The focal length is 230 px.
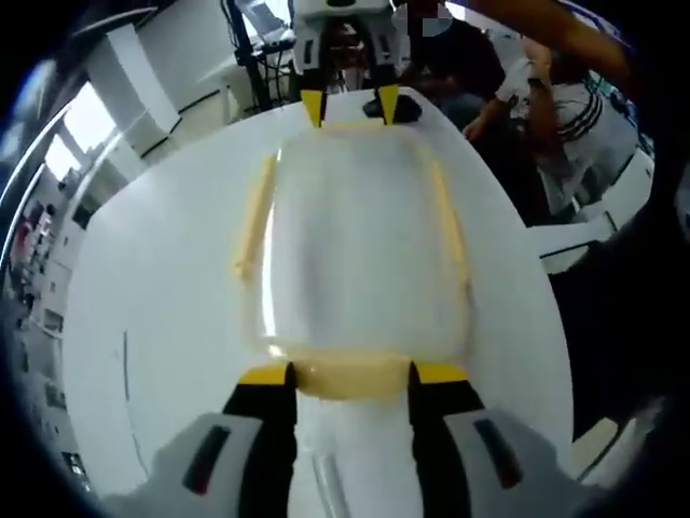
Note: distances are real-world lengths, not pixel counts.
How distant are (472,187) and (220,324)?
32.8cm

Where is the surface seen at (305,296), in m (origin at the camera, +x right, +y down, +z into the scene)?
(-0.034, 0.030, 0.177)

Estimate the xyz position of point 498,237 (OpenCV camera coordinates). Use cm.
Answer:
(16.2, -2.2, 20.7)

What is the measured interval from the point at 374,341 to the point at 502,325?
0.12m

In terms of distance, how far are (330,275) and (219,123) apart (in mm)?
2767

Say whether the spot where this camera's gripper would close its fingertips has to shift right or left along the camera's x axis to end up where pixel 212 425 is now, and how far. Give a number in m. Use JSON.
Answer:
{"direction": "left", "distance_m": 0.040}

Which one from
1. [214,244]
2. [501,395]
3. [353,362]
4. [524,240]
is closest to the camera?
[353,362]

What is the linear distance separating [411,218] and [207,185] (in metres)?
0.32

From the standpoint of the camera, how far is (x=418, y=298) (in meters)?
0.16

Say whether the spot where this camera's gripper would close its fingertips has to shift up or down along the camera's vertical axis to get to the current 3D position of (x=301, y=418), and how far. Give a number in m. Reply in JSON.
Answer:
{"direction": "down", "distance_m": 0.086}

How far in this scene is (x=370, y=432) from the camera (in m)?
0.15

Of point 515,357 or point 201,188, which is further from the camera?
point 201,188

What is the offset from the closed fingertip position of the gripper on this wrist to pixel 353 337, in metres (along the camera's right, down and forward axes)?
(0.006, 0.006, 0.033)

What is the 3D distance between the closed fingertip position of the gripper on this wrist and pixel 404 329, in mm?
53

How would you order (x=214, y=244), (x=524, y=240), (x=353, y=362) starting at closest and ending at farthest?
(x=353, y=362) < (x=524, y=240) < (x=214, y=244)

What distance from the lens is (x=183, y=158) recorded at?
0.38 metres

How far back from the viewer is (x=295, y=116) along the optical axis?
364mm

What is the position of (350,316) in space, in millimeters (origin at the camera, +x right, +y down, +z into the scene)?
(2, 43, 164)

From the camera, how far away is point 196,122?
2209 mm

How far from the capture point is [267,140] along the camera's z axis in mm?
335

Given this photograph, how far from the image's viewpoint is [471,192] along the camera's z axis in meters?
0.24

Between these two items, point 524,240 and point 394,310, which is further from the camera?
point 524,240

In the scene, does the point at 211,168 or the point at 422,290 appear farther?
the point at 211,168

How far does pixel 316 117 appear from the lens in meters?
0.19

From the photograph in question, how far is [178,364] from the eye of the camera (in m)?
0.18

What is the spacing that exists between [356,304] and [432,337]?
6.3 centimetres

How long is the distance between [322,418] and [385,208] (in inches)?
7.53
